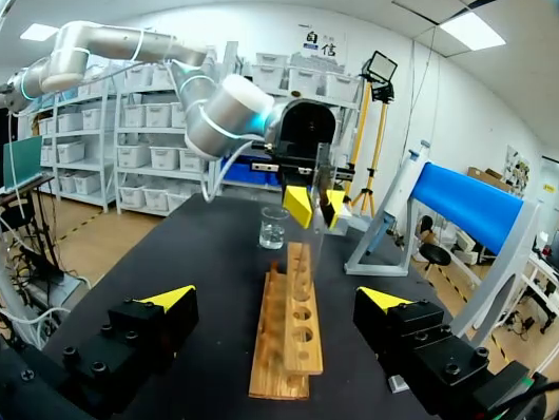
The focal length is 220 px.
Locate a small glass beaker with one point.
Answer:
[273,228]

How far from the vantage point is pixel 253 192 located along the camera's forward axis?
2246mm

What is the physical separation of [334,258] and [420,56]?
116.12 inches

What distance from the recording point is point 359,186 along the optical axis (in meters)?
2.434

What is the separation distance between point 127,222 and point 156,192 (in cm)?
49.0

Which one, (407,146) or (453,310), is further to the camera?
(407,146)

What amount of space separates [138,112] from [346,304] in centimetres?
236.2

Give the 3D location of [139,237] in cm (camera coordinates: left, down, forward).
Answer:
(127.6, 25.2, 173.8)

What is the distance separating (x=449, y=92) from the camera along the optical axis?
6.595ft

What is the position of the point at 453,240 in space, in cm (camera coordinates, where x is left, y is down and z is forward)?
(-216.5, 36.7, 213.9)

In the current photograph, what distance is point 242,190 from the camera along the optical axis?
7.324 feet

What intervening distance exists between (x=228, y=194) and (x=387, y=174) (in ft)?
6.009

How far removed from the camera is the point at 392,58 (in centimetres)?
192.9

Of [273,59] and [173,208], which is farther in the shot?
[173,208]

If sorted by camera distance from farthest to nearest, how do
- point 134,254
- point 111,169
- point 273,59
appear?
point 111,169
point 273,59
point 134,254

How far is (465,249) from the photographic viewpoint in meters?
2.034

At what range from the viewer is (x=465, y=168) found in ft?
7.688

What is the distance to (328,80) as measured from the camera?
1.639 meters
